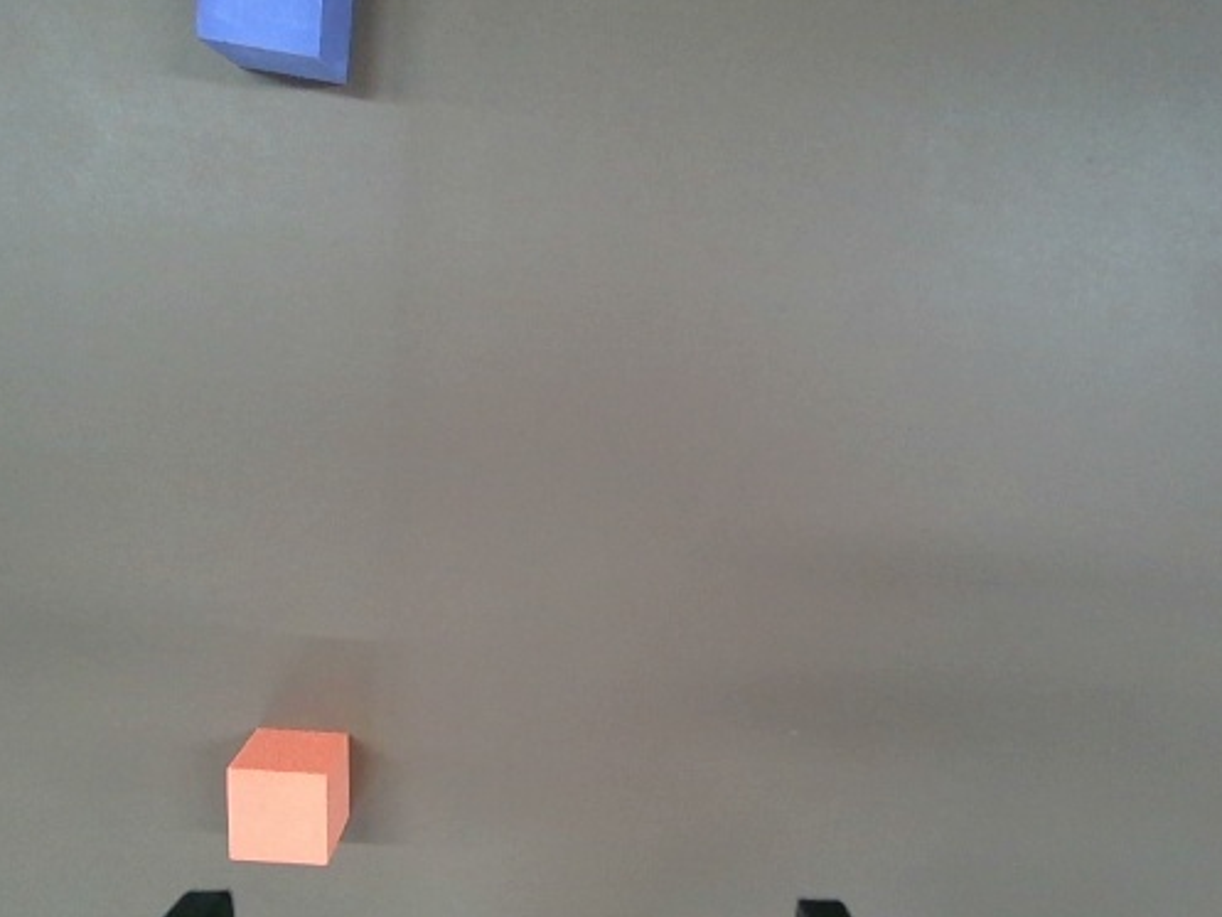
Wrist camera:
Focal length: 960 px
* **estimated width of the orange block at (288,780):** 2.9 in
* **foreground pick, the blue block at (271,23) vs the orange block at (288,780):** the blue block
* **dist the blue block at (271,23) to the orange block at (288,780):** 16.0 in
